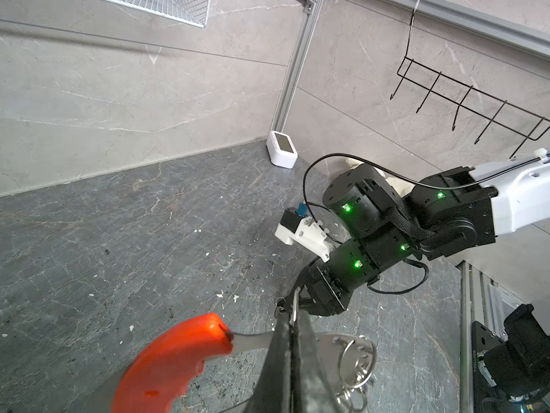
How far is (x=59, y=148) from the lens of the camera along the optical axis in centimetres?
42.8

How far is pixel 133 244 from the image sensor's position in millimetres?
392

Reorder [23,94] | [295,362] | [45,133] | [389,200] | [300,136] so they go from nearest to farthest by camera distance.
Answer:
1. [295,362]
2. [389,200]
3. [23,94]
4. [45,133]
5. [300,136]

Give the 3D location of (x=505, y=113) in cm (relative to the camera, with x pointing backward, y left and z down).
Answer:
(-48.0, -53.4, -20.1)

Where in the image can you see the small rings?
(357,360)

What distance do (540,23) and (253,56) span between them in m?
0.63

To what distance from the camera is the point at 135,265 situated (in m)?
0.37

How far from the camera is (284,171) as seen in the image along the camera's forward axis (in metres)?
0.70

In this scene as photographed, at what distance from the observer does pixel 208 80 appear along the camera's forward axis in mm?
558

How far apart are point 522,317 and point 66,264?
0.68 metres

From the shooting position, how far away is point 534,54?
0.42m

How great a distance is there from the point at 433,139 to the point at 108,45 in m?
0.74

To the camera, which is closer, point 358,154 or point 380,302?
point 380,302

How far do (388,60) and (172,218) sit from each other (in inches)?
25.81

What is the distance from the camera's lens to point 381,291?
43.6 centimetres

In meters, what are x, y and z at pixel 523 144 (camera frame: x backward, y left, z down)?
(-0.479, -0.573, -0.133)

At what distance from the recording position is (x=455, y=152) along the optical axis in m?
0.57

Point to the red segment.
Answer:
(178, 357)

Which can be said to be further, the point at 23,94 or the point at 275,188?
the point at 275,188
